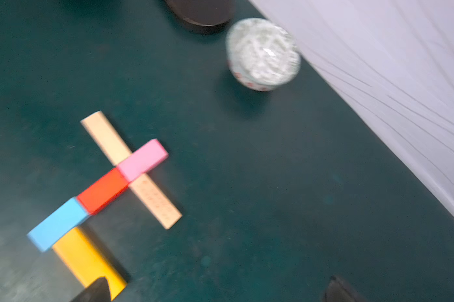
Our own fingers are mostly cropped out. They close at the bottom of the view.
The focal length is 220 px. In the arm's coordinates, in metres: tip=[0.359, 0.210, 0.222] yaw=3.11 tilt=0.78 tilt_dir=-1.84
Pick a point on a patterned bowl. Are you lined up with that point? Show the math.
Patterned bowl: pixel (263, 53)
Spot straight below the gripper: (175, 255)
Offset right in the picture: about 0.129 m
Offset up in the picture: about 0.304 m
Picture right, in the arm's axes = (cos(yaw), sin(yaw)) = (cos(3.11), sin(3.11)) = (-1.000, 0.032)
Picture up, in the arm's axes = (-sin(yaw), cos(yaw)) = (-0.032, -1.000)
Move = offset right * picture right + offset up * picture up = 0.129 * (-1.000, 0.032) + 0.304 * (-0.032, -1.000) = (-0.139, -0.300) m
Goal = tip + move = (0.359, 0.210) + (-0.139, -0.300) = (0.220, -0.090) m
Distance to move = sqrt((-0.139)^2 + (-0.300)^2) = 0.331 m
Lined up (within 0.02 m)? 0.331 >= 0.02, so no
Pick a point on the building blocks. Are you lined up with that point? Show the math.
Building blocks: pixel (102, 191)
Spot straight below the gripper: (175, 255)
Offset right in the picture: about -0.099 m
Offset up in the picture: about 0.076 m
Picture right, in the arm's axes = (cos(yaw), sin(yaw)) = (cos(3.11), sin(3.11)) = (-1.000, 0.032)
Picture up, in the arm's axes = (-sin(yaw), cos(yaw)) = (-0.032, -1.000)
Move = offset right * picture right + offset up * picture up = -0.099 * (-1.000, 0.032) + 0.076 * (-0.032, -1.000) = (0.097, -0.079) m
Goal = tip + move = (0.359, 0.210) + (0.097, -0.079) = (0.456, 0.131) m
Distance to move = sqrt(0.097^2 + (-0.079)^2) = 0.125 m
Lined up (within 0.02 m)? 0.125 >= 0.02, so no
